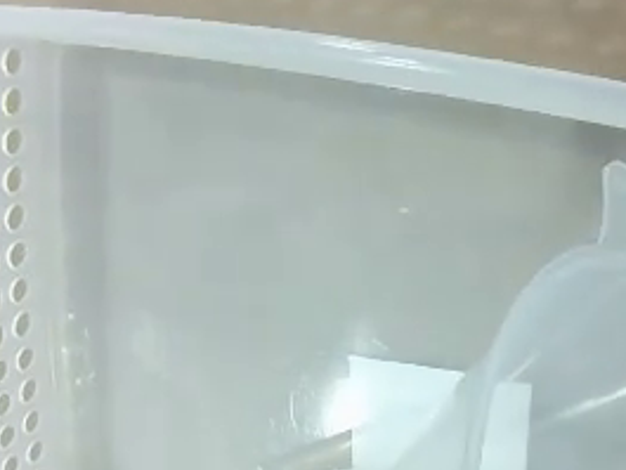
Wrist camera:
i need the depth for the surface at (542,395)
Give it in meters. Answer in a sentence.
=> The surface at (542,395) is at a depth of 0.209m.
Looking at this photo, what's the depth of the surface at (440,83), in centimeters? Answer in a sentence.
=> From the viewpoint of this photo, the surface at (440,83) is 12.2cm away.
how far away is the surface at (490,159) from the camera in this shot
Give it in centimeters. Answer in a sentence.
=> The surface at (490,159) has a depth from the camera of 20.0cm.
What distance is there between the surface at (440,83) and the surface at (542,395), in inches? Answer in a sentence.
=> In the real scene, the surface at (440,83) and the surface at (542,395) are separated by 4.5in, point to point.
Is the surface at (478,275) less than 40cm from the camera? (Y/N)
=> Y
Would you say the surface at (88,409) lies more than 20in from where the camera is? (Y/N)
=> N
